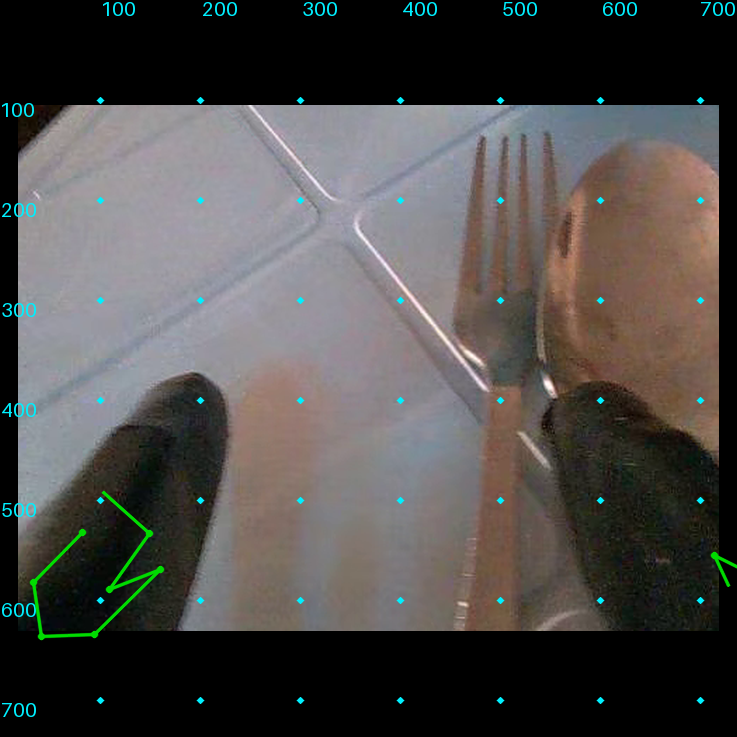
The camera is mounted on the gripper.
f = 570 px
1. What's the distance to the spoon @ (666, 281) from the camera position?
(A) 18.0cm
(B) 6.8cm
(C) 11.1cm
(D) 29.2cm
C
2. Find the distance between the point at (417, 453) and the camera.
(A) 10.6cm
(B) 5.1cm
A
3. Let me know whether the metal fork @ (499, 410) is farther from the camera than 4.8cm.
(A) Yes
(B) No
A
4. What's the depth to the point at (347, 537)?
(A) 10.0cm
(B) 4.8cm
A
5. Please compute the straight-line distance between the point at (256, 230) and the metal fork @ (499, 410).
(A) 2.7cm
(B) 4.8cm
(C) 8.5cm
C
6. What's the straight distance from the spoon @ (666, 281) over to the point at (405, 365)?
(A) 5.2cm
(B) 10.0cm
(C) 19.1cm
A
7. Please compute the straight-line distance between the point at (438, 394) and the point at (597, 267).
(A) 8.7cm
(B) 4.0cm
B
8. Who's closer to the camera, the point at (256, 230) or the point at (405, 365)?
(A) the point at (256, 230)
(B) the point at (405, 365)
B
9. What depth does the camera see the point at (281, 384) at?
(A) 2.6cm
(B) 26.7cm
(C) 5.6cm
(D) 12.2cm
D
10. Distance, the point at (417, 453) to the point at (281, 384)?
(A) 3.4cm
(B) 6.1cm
A
